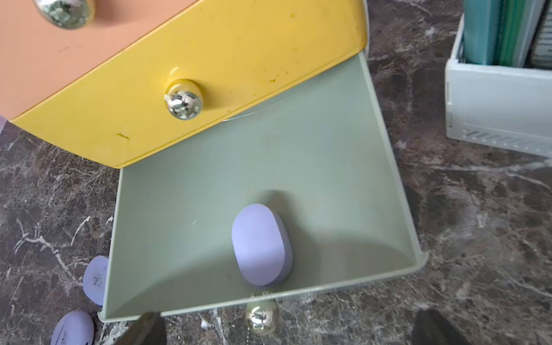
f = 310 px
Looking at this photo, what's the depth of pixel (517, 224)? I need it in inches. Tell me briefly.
Along the camera's viewing axis, pixel (517, 224) is 8.2 inches out.

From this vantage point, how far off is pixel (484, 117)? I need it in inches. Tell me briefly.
The range from the camera to pixel (484, 117) is 7.8 inches.

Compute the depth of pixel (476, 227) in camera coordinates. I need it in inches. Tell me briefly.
Relative to the camera, pixel (476, 227) sits at a depth of 8.7 inches.

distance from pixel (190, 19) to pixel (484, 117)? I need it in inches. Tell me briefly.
Going straight from pixel (190, 19) to pixel (484, 117) covers 7.4 inches.

